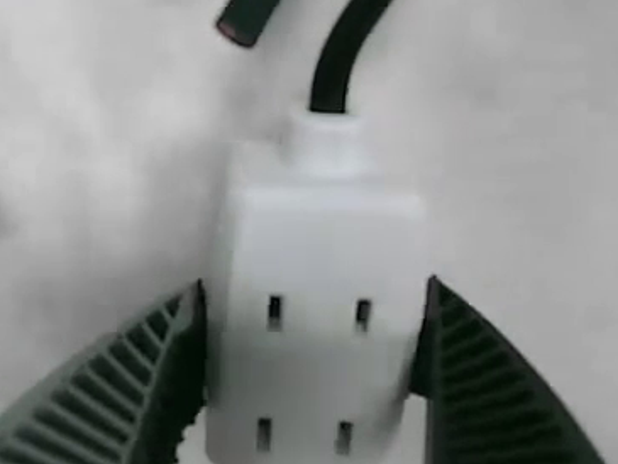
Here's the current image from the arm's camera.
1. Measure the white outlet socket at (x=309, y=288) to the surface at (x=554, y=302), straight line. Use a full sentence.
The actual distance between the white outlet socket at (x=309, y=288) and the surface at (x=554, y=302) is close to 0.043 m.
2. Which sits further from the lens, the surface at (x=574, y=424) or the surface at (x=605, y=419)? Use a full sentence.
When the surface at (x=605, y=419) and the surface at (x=574, y=424) are compared by camera distance, the farther is the surface at (x=605, y=419).
3. Work out how far the surface at (x=605, y=419) is from the surface at (x=508, y=153). Use a full sentence.
Measured in 3D, the distance from the surface at (x=605, y=419) to the surface at (x=508, y=153) is 0.059 m.
